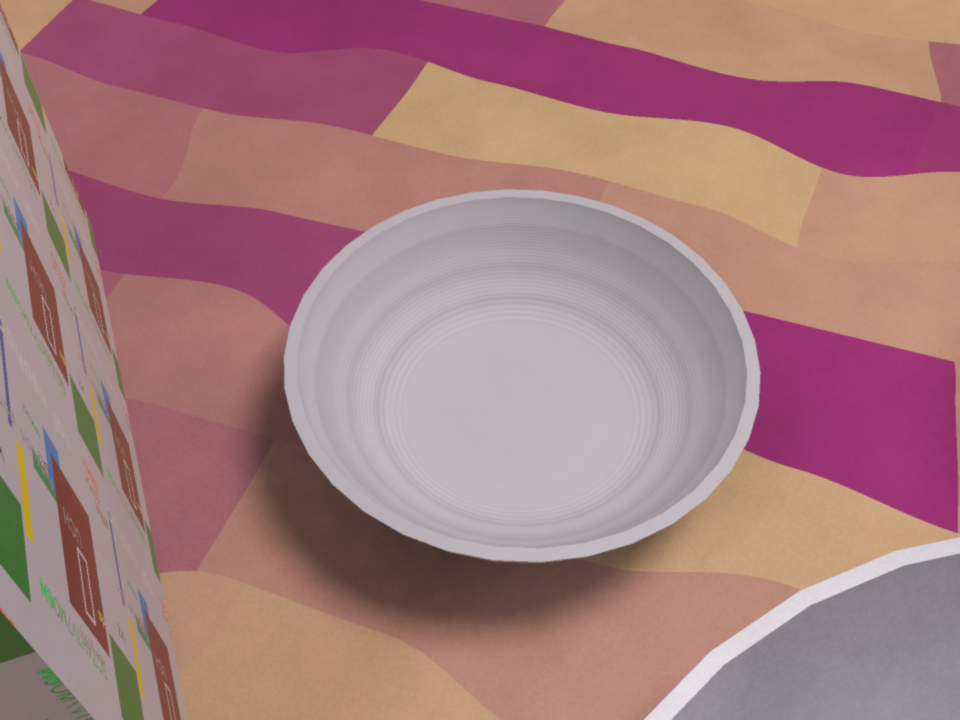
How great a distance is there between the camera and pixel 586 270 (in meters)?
0.27

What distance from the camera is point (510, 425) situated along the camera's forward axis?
251 mm

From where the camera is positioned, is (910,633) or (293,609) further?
(293,609)

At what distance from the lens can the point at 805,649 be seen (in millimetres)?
180

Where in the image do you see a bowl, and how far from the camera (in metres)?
(521, 375), 0.261 metres

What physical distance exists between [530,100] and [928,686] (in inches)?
8.79

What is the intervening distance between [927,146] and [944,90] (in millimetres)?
34

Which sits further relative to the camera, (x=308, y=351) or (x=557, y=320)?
(x=557, y=320)

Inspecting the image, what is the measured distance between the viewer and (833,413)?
25.9 centimetres

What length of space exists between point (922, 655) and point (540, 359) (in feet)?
0.38

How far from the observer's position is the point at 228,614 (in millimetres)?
223

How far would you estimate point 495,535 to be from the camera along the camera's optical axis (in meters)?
0.22

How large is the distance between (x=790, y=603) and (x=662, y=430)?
0.243 ft

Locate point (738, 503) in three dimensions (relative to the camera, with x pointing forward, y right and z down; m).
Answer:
(0.242, 0.063, 0.035)

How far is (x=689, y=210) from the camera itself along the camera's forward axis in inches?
12.09

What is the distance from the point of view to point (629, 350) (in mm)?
263

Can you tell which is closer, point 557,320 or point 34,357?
point 34,357

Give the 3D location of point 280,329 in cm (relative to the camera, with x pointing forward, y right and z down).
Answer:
(27.6, -5.5, -0.8)
